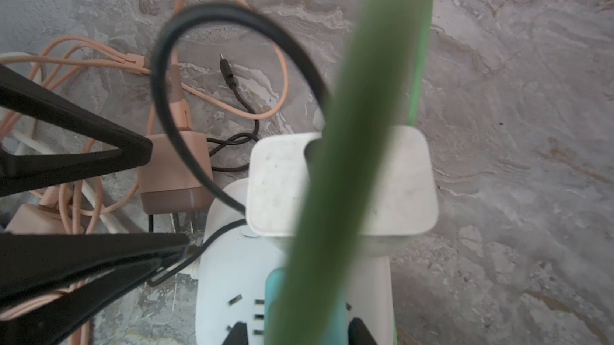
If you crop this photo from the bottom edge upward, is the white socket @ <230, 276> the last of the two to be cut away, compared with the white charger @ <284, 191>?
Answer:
No
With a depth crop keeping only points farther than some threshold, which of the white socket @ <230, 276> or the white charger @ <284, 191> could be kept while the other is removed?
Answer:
The white socket
